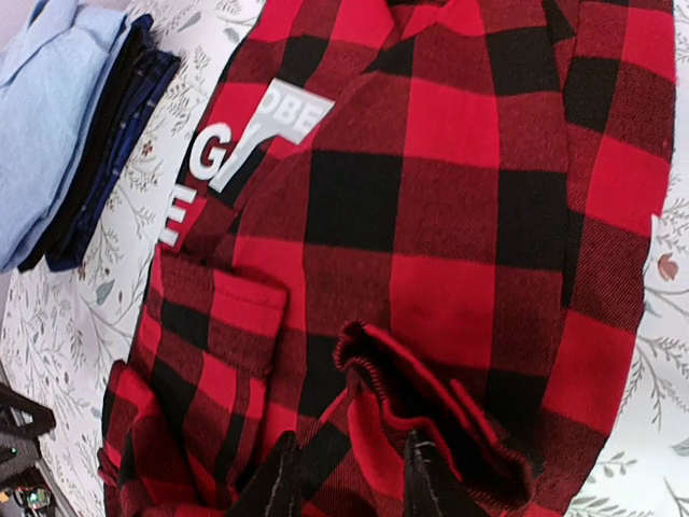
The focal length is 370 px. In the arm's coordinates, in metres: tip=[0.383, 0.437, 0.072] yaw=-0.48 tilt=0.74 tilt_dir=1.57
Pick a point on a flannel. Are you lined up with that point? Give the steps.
Flannel: at (463, 210)
Spot straight below the gripper: (399, 409)
Error right in the image ~ 0.031 m
Error up in the image ~ 0.075 m
Image right, in the arm's axes = (cos(yaw), sin(yaw)) = (cos(-0.48), sin(-0.48)) = (0.887, -0.462)
Image up, in the arm's axes = (-sin(yaw), cos(yaw)) = (0.462, 0.887)
Move = error right * image right + error up * image up = 0.031 * (0.887, -0.462) + 0.075 * (0.462, 0.887) = (0.062, 0.052) m
Goal = tip + move = (0.383, 0.437) + (0.062, 0.052) = (0.445, 0.489) m
Length of the move = sqrt(0.062**2 + 0.052**2) = 0.081 m
Lined up (within 0.02 m)? 0.081 >= 0.02, so no
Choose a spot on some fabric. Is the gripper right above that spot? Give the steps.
Fabric: at (156, 67)
Spot straight below the gripper: (399, 409)
Error right in the image ~ -0.181 m
Error up in the image ~ 0.237 m
Image right, in the arm's axes = (cos(yaw), sin(yaw)) = (cos(-0.48), sin(-0.48)) = (0.887, -0.462)
Image up, in the arm's axes = (-sin(yaw), cos(yaw)) = (0.462, 0.887)
Move = error right * image right + error up * image up = -0.181 * (0.887, -0.462) + 0.237 * (0.462, 0.887) = (-0.051, 0.294) m
Goal = tip + move = (0.383, 0.437) + (-0.051, 0.294) = (0.332, 0.731) m
Length of the move = sqrt((-0.051)**2 + 0.294**2) = 0.298 m
Lined up (within 0.02 m)? 0.298 >= 0.02, so no
